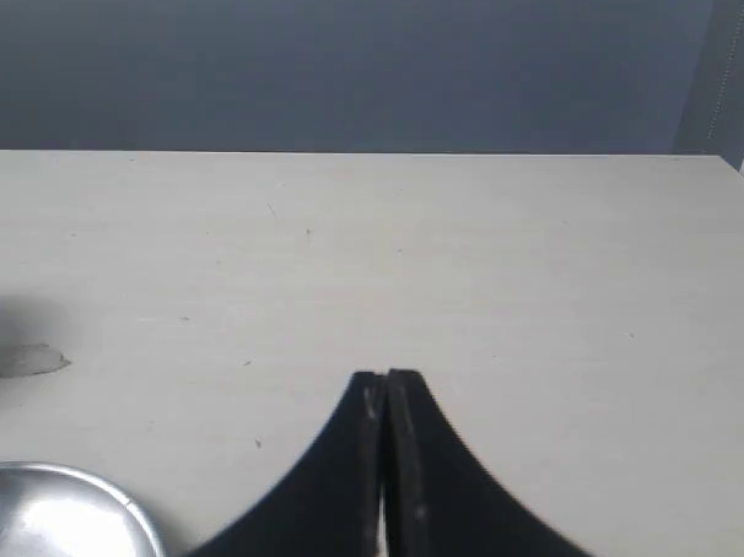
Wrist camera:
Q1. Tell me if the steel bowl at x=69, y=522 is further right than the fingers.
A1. No

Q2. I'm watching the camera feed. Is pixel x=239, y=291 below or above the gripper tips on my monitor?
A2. Above

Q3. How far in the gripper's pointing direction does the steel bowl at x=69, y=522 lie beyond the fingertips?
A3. 5.1 inches

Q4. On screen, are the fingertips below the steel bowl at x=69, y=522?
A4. No

